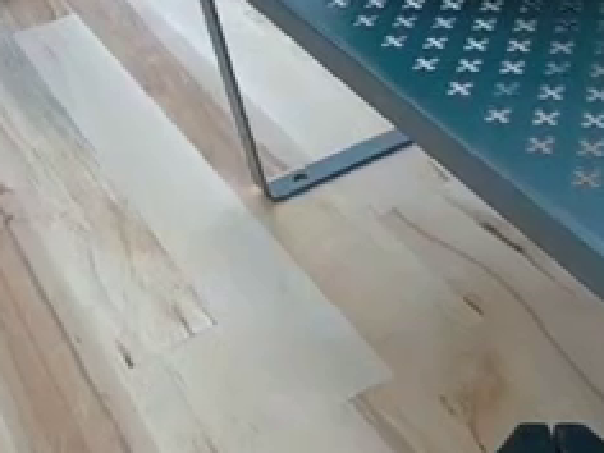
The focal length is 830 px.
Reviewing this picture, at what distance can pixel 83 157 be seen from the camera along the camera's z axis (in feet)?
1.589

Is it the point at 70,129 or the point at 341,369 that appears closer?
the point at 341,369

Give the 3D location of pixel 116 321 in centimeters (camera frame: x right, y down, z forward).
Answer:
(-7.7, 4.2, 37.5)

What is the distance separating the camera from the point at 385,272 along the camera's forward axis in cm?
36.2

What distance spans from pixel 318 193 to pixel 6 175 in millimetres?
177

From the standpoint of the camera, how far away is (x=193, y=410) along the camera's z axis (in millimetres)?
324

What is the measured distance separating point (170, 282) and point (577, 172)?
24.8 cm

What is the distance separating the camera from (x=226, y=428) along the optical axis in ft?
1.030

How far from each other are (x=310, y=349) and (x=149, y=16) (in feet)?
1.145

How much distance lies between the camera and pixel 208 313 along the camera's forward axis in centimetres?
36.5

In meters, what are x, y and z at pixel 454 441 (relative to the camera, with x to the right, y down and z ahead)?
(0.054, 0.076, 0.285)

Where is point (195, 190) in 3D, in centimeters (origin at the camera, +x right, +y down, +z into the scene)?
(-5.0, -1.7, 43.8)

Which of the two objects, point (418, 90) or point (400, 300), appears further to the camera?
point (400, 300)

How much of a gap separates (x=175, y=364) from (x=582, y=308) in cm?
16.6

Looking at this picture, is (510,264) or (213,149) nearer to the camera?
(510,264)

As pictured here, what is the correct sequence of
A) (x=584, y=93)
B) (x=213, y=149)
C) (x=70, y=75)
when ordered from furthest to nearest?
(x=70, y=75), (x=213, y=149), (x=584, y=93)

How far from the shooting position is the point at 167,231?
0.416m

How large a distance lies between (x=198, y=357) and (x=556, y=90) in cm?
20.1

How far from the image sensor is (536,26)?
0.223 meters

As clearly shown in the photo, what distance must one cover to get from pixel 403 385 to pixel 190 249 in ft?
0.445

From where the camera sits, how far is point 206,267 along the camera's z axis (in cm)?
39.0

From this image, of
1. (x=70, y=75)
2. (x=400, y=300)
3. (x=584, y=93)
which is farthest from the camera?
(x=70, y=75)

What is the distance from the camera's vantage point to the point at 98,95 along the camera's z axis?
53.6 centimetres
